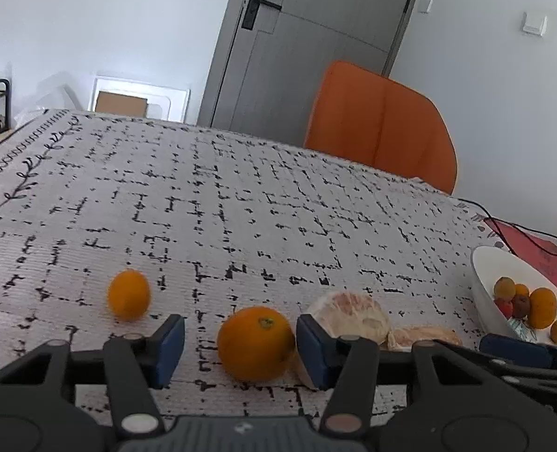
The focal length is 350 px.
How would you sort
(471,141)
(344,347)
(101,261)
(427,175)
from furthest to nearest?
(471,141) → (427,175) → (101,261) → (344,347)

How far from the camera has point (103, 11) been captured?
47.99 inches

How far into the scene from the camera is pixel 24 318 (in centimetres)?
13.5

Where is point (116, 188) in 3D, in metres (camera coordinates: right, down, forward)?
(-0.133, -0.032, 0.263)

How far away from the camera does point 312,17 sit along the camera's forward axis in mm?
1451

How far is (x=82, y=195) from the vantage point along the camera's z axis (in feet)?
0.790

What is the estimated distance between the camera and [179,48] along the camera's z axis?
1.414 metres

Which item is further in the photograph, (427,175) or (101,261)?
(427,175)

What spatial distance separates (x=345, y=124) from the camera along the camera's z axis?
2.395 ft

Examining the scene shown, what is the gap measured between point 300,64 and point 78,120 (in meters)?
1.424

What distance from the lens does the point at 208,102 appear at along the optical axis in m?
1.583

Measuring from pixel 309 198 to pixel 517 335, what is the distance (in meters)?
0.241

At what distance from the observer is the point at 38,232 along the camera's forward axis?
7.37 inches

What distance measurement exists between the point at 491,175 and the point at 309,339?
119.6 cm

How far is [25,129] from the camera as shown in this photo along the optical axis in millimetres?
310

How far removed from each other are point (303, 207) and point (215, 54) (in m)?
1.403

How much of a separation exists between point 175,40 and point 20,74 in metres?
0.812

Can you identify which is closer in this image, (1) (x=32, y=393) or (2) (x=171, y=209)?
(1) (x=32, y=393)

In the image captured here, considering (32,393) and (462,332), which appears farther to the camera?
(462,332)

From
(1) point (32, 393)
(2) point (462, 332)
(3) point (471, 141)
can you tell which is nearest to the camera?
(1) point (32, 393)

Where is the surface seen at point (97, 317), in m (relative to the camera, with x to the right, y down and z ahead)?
(-0.093, 0.047, 0.158)

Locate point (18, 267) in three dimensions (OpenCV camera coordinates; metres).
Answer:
(-0.149, 0.023, 0.159)

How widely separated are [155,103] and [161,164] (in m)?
1.379
